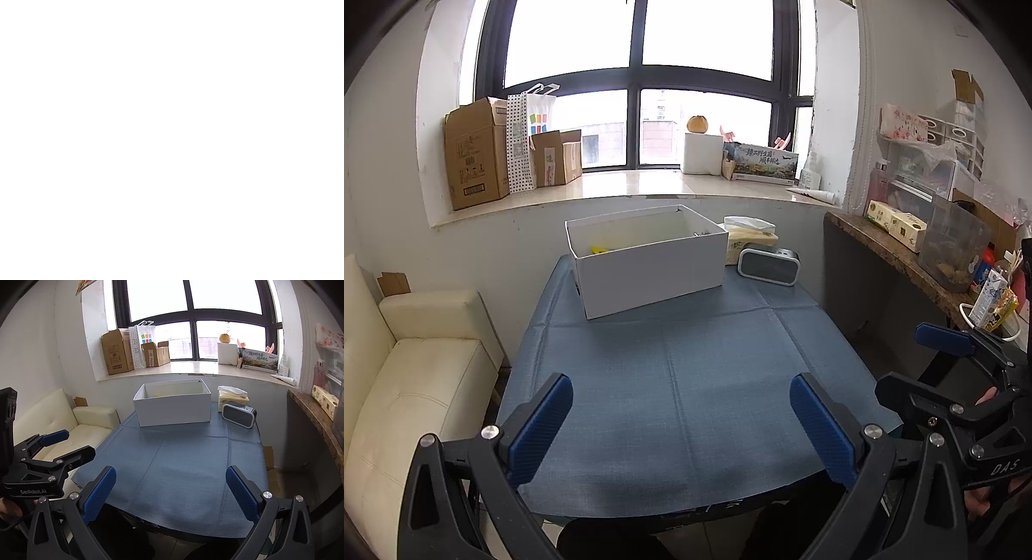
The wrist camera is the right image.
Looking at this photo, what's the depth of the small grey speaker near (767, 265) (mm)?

557

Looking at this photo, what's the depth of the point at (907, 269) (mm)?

481

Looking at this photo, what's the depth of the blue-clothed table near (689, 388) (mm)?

342

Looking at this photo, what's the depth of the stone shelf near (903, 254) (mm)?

530

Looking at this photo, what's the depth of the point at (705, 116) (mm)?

1045

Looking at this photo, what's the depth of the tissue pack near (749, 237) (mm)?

594

